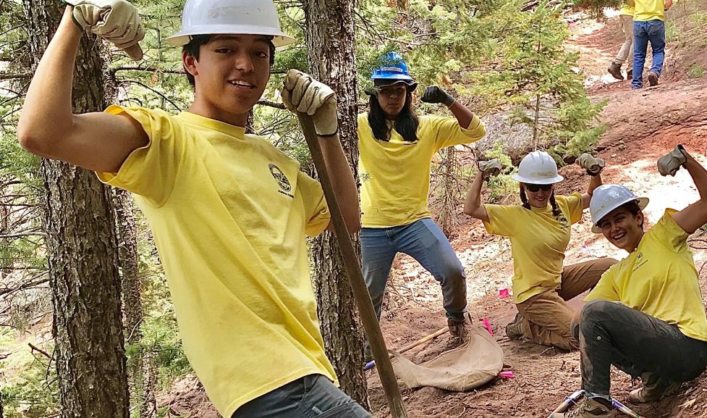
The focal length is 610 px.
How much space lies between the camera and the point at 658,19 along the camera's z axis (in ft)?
33.4

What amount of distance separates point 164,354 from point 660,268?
122 inches

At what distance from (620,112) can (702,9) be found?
6595mm

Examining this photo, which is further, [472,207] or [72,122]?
[472,207]

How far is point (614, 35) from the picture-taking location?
17.5 m

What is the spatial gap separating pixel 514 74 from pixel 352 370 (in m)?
5.97

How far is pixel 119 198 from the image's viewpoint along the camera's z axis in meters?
5.60

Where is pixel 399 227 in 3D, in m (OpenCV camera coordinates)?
(0.38, 0.16, 5.13)

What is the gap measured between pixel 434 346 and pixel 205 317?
434 centimetres

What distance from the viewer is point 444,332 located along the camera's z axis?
624 cm

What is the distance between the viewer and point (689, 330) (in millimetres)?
3500

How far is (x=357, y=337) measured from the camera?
4227 mm

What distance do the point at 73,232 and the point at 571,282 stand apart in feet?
13.9

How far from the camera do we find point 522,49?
856cm

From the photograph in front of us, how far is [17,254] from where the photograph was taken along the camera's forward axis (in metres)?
5.41

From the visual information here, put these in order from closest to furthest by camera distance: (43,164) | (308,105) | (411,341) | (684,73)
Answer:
(308,105)
(43,164)
(411,341)
(684,73)

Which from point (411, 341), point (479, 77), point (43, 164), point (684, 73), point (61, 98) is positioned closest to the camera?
point (61, 98)

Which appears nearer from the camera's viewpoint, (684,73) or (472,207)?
(472,207)

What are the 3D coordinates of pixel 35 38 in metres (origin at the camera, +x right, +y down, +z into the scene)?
(-1.69, -0.90, 3.23)

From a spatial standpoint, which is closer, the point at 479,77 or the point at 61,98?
the point at 61,98

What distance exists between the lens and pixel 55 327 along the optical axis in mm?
3414

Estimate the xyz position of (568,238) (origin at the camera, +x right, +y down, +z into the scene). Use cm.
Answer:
(191, 26, 541)

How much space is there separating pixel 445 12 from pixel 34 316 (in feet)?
22.7
